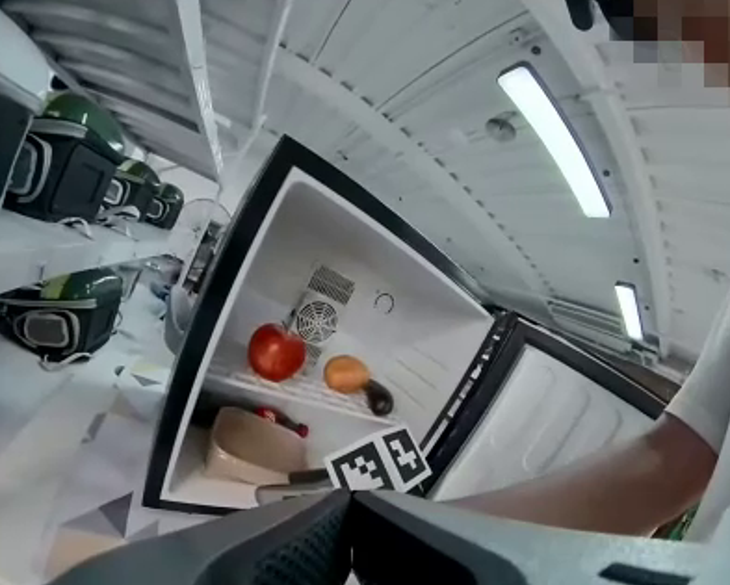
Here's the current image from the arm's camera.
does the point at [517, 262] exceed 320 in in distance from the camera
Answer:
Nope
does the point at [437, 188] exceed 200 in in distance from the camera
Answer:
Nope
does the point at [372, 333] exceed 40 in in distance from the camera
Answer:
Nope
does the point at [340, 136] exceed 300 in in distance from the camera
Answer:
Nope
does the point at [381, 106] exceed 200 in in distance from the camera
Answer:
Nope
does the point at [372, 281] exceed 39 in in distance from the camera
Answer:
Nope
